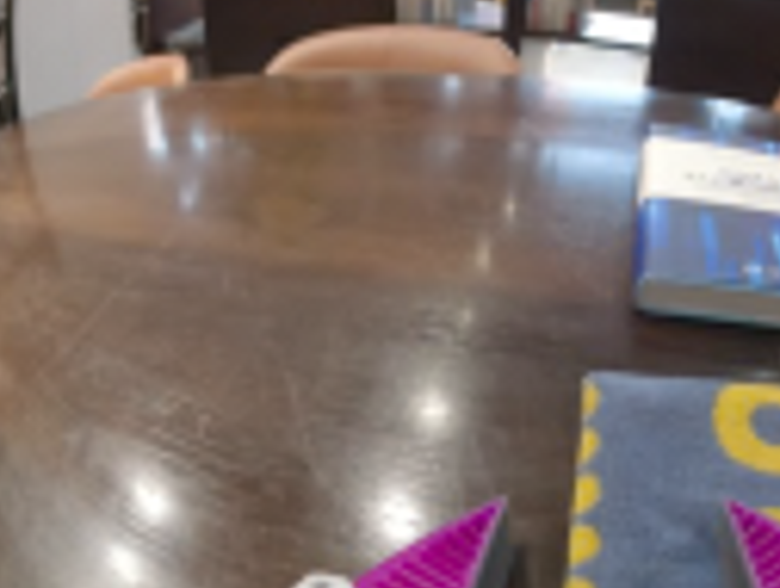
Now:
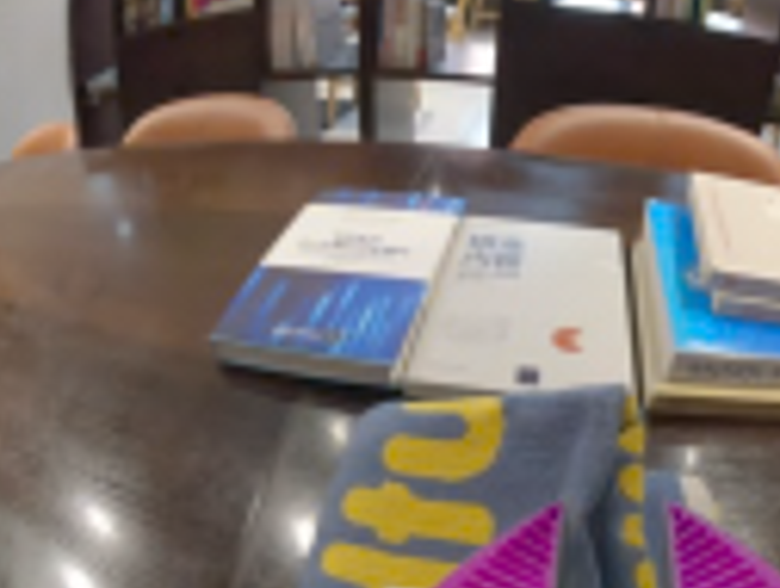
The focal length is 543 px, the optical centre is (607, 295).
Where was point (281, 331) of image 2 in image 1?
[755, 270]
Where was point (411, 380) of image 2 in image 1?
out of view
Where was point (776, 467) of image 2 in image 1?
out of view
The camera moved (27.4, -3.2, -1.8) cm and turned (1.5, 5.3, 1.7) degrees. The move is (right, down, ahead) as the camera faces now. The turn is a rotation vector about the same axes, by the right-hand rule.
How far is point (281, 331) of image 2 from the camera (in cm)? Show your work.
Match in image 1: (755, 270)
Lens distortion: too large to triangulate
Depth by eye ≈ 32.0 cm
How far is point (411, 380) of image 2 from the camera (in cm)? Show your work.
Match in image 1: out of view, so can't triangulate
Depth by eye ≈ 32.5 cm
